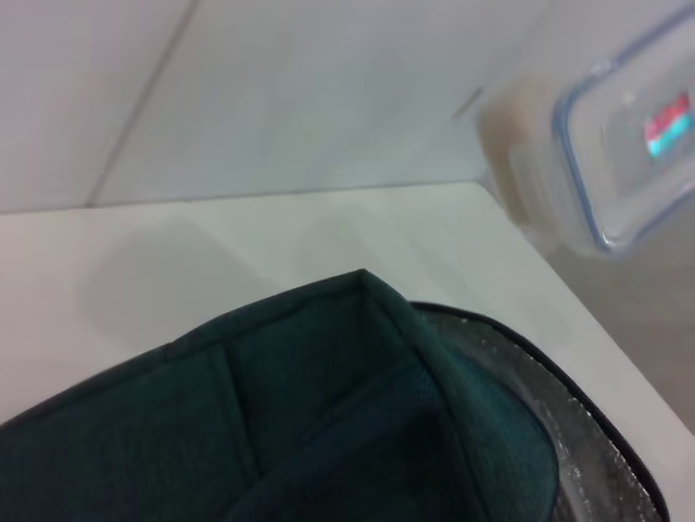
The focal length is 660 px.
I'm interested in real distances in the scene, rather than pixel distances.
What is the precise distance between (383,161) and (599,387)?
13.18 inches

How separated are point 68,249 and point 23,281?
0.04 m

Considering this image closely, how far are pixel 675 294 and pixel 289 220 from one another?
1.07 m

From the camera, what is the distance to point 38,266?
403 millimetres

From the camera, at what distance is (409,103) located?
56.5 cm

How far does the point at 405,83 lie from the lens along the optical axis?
532 mm

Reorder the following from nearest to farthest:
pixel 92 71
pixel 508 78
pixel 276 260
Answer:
pixel 92 71 → pixel 276 260 → pixel 508 78

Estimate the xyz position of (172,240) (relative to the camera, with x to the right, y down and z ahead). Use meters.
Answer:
(-0.122, -0.017, 0.482)

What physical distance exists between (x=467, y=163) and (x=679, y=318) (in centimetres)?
84.7

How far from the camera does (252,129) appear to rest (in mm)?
472

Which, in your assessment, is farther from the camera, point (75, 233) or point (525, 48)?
point (525, 48)

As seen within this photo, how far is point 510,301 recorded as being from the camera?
719 millimetres

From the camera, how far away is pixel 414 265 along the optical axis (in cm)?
65.4

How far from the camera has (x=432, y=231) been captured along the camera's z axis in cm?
72.3

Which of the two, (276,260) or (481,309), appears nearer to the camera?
(276,260)

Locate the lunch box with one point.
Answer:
(608, 143)

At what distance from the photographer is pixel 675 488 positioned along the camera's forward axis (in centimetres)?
65.8

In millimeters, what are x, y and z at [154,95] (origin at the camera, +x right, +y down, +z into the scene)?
(-109, -99, 390)
